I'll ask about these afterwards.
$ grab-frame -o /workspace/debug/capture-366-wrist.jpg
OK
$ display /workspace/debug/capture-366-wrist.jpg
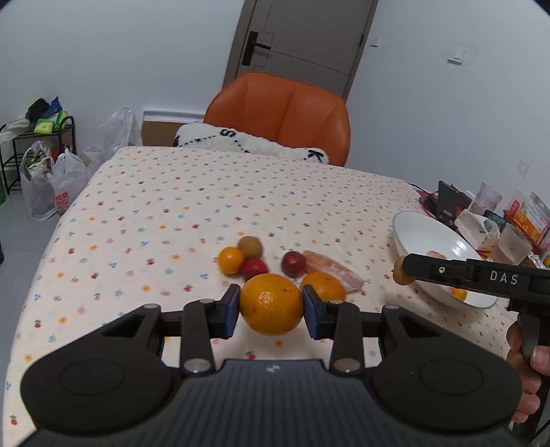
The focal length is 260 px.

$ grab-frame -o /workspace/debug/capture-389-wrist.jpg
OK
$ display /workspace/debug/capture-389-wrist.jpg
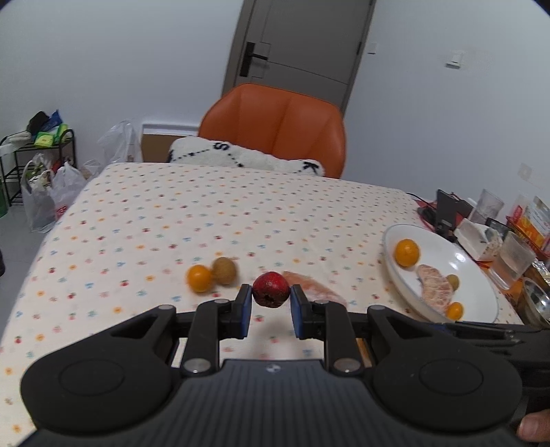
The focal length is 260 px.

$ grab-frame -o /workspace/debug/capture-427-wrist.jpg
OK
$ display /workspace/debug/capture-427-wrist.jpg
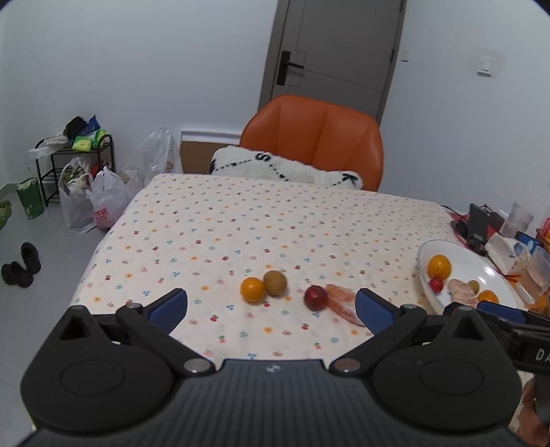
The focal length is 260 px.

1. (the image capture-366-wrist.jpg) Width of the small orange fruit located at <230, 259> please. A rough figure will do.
1 inch
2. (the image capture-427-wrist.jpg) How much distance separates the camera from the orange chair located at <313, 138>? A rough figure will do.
32 inches
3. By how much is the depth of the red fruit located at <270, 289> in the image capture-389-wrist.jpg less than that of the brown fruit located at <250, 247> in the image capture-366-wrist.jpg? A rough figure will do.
4 inches
